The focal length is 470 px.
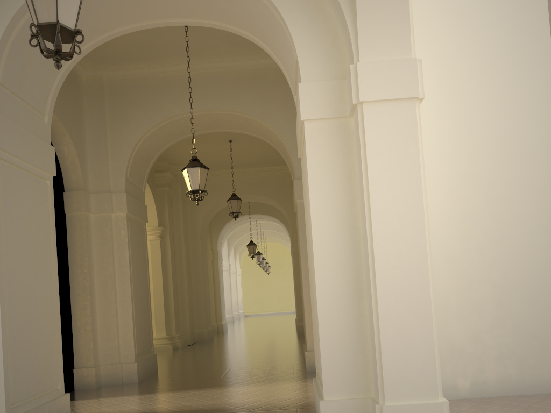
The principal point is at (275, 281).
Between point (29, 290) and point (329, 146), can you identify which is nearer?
point (329, 146)

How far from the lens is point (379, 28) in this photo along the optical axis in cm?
492

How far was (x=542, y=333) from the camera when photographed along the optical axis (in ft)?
21.6

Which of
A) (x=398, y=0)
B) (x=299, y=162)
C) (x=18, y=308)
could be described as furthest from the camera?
(x=299, y=162)

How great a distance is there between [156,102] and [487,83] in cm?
649

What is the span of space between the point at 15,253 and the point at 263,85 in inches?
249

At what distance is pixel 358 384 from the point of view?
524 cm

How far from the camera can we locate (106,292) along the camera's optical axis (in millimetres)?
9787

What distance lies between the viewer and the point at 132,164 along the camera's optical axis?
1022 cm

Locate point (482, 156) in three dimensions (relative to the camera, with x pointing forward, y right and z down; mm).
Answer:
(6668, 2928, -1776)

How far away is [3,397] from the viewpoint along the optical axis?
5.34 metres

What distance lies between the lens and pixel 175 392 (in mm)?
8499

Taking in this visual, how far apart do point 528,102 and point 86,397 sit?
8661mm

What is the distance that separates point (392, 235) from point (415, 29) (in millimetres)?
3721

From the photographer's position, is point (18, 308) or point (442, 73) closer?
point (18, 308)

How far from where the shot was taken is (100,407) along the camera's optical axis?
7621 millimetres

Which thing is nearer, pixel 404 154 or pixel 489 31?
pixel 404 154

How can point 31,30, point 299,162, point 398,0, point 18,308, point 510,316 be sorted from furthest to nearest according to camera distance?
point 299,162 → point 510,316 → point 18,308 → point 398,0 → point 31,30

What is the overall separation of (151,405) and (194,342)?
10.6 meters

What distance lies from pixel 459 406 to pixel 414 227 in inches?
108

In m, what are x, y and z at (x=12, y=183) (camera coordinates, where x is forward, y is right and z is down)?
(5.78, -3.23, -1.20)

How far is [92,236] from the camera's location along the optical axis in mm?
9832

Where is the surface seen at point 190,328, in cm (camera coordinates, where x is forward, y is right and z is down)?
(1746, -316, 173)
